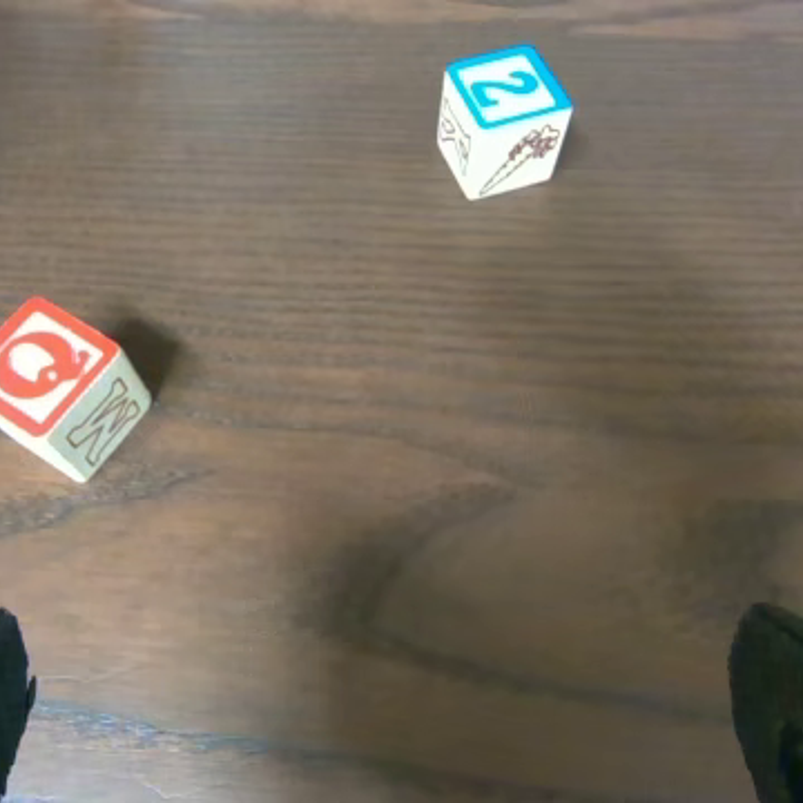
The estimated width of the block at pixel [505, 108] is 4.2 cm.
